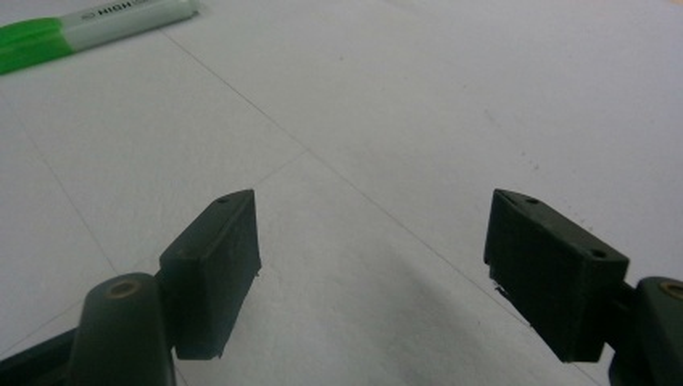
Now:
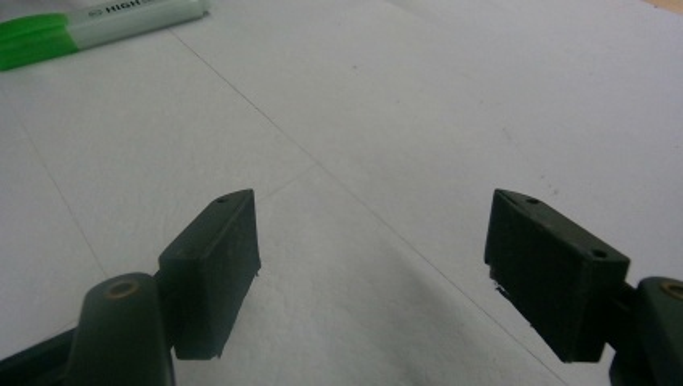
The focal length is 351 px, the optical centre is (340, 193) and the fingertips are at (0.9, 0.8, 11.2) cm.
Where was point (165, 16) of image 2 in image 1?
[156, 17]
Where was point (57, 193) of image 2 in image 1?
[58, 186]
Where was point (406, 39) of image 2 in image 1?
[391, 30]
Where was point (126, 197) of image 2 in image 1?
[125, 187]
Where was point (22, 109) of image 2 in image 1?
[22, 109]
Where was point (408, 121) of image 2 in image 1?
[394, 107]
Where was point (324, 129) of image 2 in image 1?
[313, 117]
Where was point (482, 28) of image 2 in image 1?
[465, 17]
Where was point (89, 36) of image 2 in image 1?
[83, 38]
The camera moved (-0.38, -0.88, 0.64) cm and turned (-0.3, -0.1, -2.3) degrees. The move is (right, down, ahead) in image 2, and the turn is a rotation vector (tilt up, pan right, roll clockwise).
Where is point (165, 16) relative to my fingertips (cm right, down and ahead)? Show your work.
Match in image 1: (156, 17)
Lens distortion: small
With the camera's turn undone = (156, 17) rotated by (0.3, 0.1, 2.3) degrees = (164, 8)
Disparity in y = 8 − 16 = -8 px, too small to triangulate
Depth ≈ 21.1 cm
Right of the camera ≈ -10.6 cm
Down from the camera ≈ -10.8 cm
Offset = (right, down, depth) − fingertips = (-10.6, -10.8, 21.1) − (0.9, 0.8, 11.2) = (-11.5, -11.6, 9.9) cm
Would the fingertips close on that exact spot? no
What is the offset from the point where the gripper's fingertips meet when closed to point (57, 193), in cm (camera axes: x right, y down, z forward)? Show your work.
Match in image 1: (58, 186)
Lens distortion: small
With the camera's turn undone = (58, 186) rotated by (0.3, 0.1, 2.3) degrees = (59, 173)
Disparity in y = 173 − 193 = -20 px
Pixels from centre = 173 − 193 = -20 px
Depth = (focal length × move down − pixels from centre × move ahead) ÷ disparity = (351 × (-0.88) − (-20) × 0.64) ÷ (-20) = (-308.88 − (-12.8)) ÷ (-20) = -296.08 ÷ (-20) = 14.8 cm
Right of the camera ≈ -12.1 cm
Down from the camera ≈ 0.0 cm
Offset = (right, down, depth) − fingertips = (-12.1, 0.0, 14.8) − (0.9, 0.8, 11.2) = (-13.0, -0.8, 3.6) cm
Would the fingertips close on that exact spot? no
